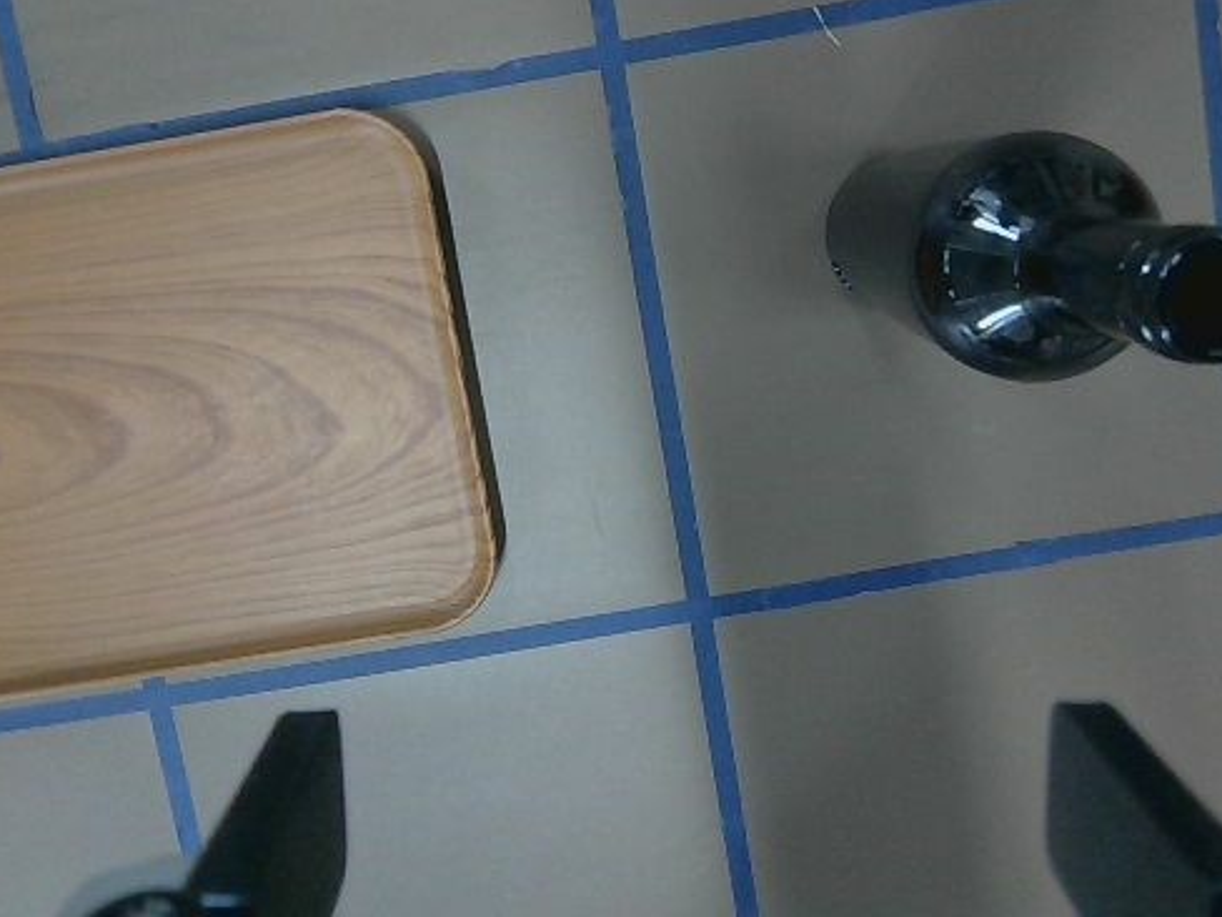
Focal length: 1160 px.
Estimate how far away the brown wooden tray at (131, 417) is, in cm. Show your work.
True span ≈ 22.4 cm
Opposite edges: (70, 160), (159, 671)
Span in the image = sqrt((159 - 70)^2 + (671 - 160)^2) = 519 px
Depth = focal length * true span / span in the image = 1160 * 22.4 / 519 = 50.1 cm
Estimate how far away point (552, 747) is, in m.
0.515
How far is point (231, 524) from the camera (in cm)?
50.1
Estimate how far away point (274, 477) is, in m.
0.498
